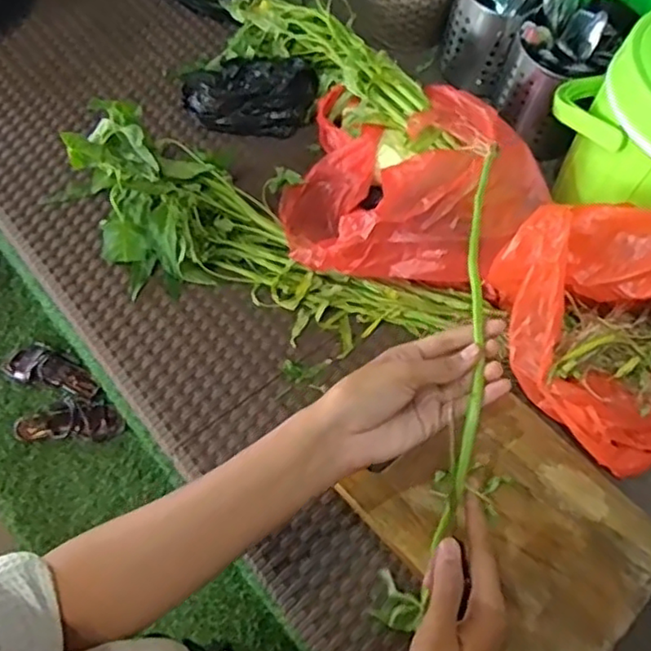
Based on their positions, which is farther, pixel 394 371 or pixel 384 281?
pixel 384 281

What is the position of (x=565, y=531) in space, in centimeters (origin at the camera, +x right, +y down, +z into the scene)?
(22.3, 19.1, 60.3)

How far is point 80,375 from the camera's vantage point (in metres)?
1.51

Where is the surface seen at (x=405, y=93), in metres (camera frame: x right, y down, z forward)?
(0.090, -0.263, 0.736)

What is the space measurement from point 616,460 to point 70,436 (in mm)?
1226

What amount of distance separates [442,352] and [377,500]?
0.659 feet

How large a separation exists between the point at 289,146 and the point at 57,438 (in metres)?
0.98

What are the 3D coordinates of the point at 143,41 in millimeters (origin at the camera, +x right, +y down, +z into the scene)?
(-269, -419, 956)

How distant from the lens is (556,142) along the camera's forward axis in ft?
2.63

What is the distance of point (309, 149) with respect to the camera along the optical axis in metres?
0.83

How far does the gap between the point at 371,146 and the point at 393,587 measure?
46.2 centimetres

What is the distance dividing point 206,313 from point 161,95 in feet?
1.09

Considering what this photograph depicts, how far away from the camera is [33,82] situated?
0.85m

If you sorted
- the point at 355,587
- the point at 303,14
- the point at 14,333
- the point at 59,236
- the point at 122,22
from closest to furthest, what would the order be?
1. the point at 355,587
2. the point at 59,236
3. the point at 303,14
4. the point at 122,22
5. the point at 14,333

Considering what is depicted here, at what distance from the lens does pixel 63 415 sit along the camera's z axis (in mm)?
1497

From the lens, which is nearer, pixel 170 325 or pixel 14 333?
pixel 170 325

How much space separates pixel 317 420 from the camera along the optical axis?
1.392ft

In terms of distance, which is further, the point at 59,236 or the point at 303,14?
the point at 303,14

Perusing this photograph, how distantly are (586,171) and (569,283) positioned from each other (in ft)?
0.45

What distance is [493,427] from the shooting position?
0.64 m

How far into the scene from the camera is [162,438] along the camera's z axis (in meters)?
0.64

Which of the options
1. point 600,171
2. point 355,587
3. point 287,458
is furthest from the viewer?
point 600,171

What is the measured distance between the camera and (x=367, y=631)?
56.2 cm
